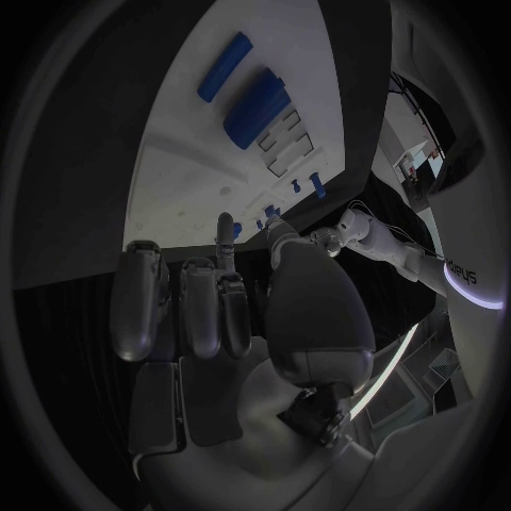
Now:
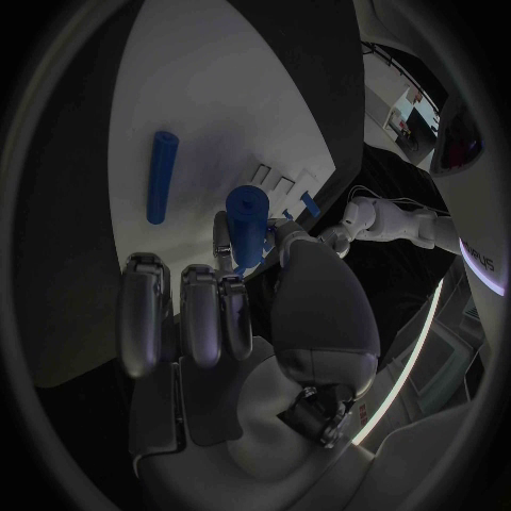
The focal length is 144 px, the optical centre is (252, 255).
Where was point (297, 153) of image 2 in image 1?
[320, 126]
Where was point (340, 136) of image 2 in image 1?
[356, 137]
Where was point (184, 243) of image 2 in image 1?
[205, 150]
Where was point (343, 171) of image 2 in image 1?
[349, 179]
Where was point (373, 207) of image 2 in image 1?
[368, 222]
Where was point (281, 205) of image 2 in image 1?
[293, 173]
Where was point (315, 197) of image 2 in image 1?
[320, 189]
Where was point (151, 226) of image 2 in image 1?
[188, 107]
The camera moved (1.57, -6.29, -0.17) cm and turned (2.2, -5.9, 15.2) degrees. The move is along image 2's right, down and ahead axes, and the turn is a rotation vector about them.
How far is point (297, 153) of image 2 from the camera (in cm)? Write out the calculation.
Match in image 1: (320, 126)
Lens distortion: too large to triangulate
Depth: about 16.4 cm
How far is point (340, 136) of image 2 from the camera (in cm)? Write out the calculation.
Match in image 1: (356, 137)
Lens distortion: too large to triangulate
Depth: about 19.5 cm
